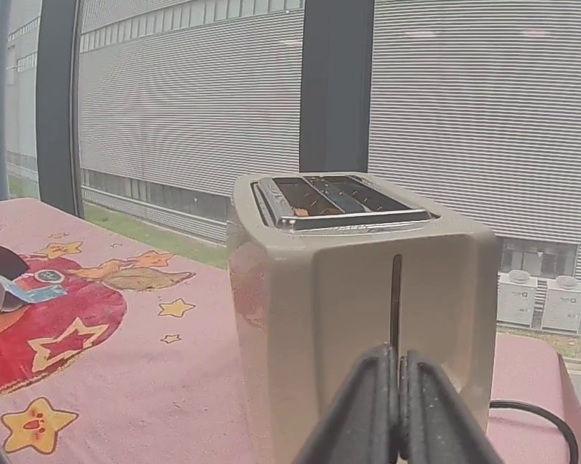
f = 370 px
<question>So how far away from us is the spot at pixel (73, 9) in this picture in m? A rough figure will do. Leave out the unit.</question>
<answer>1.41</answer>
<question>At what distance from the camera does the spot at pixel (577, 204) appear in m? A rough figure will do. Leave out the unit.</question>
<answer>0.49</answer>
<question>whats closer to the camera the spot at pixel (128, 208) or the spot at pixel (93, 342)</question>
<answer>spot at pixel (93, 342)</answer>
